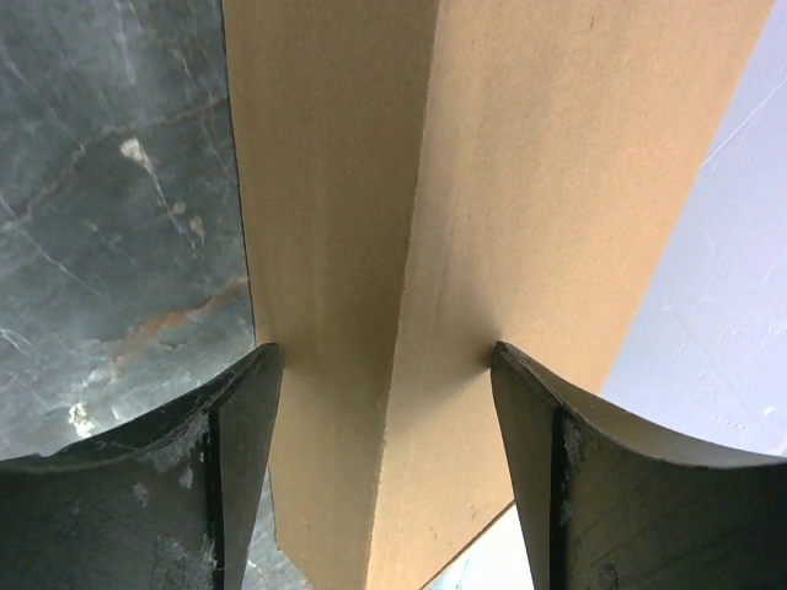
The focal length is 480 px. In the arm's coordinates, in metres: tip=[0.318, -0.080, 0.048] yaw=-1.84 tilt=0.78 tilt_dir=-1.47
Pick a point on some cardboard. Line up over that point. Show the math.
Cardboard: at (469, 171)
Where the gripper would land: (384, 354)
Gap right in the picture ≈ 0.006 m
Gap up in the picture ≈ 0.063 m
Picture right, in the arm's axes = (cos(yaw), sin(yaw)) = (cos(-1.84), sin(-1.84)) = (-0.266, -0.964)
Picture up, in the arm's axes = (-sin(yaw), cos(yaw)) = (0.964, -0.266)
Move = gap right × picture right + gap up × picture up = 0.006 × (-0.266, -0.964) + 0.063 × (0.964, -0.266) = (0.059, -0.023) m
Goal = tip + move = (0.318, -0.080) + (0.059, -0.023) = (0.377, -0.103) m
Length of the move = √(0.059² + (-0.023)²) = 0.063 m
Lined up before moving (within 0.02 m)? 0.063 ≥ 0.02, so no
